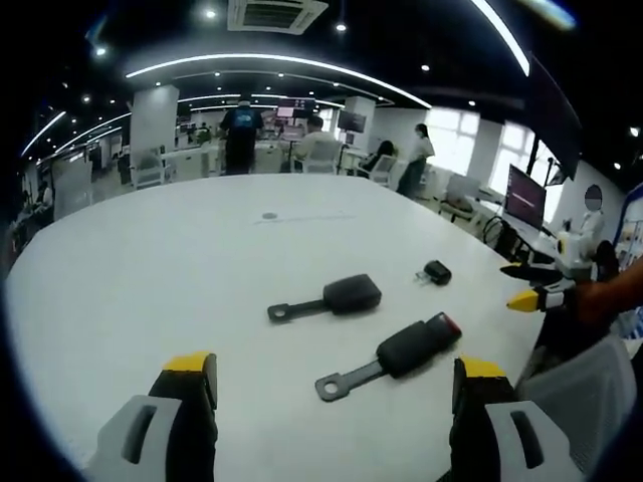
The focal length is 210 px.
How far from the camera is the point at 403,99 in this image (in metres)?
4.44

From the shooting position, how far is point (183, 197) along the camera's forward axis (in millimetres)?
616

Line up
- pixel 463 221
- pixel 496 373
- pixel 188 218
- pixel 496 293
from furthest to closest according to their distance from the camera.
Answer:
pixel 463 221 > pixel 188 218 > pixel 496 293 > pixel 496 373

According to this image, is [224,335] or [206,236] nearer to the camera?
[224,335]

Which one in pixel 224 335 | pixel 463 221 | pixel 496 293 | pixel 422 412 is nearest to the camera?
pixel 422 412

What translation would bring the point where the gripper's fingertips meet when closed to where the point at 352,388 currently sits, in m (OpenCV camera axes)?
(0.018, 0.074, 0.075)

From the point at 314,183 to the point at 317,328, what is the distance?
0.84 m

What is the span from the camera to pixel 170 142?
10.130 feet

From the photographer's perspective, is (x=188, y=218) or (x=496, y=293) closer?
(x=496, y=293)

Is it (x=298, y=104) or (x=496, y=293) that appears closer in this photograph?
(x=496, y=293)

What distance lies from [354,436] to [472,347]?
218mm

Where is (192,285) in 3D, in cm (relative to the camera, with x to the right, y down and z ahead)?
(-21.3, 4.1, 27.7)

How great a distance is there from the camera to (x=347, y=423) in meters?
0.16

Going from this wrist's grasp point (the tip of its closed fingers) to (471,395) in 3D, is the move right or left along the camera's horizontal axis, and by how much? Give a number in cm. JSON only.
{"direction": "right", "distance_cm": 5.3}

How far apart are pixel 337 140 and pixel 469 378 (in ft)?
9.29

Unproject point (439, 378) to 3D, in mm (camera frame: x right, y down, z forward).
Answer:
(132, 145, 205)

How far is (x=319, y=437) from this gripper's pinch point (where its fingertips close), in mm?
105

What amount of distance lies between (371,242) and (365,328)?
265 millimetres

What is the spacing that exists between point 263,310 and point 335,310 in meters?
0.10

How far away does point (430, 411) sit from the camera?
0.17 m

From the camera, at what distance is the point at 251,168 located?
8.415ft

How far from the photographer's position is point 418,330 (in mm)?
236

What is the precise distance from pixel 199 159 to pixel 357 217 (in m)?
2.90

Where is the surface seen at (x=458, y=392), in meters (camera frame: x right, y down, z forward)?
(0.059, 0.062, 0.071)

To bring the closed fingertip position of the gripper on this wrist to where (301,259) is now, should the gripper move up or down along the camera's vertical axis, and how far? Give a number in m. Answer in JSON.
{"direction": "up", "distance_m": 0.058}

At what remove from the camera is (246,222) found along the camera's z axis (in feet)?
1.62

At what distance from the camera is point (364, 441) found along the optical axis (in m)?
0.14
